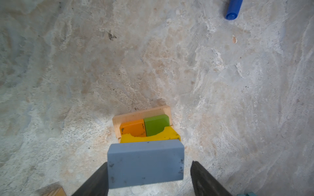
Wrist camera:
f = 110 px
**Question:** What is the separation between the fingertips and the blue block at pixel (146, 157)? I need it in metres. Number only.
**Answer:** 0.016

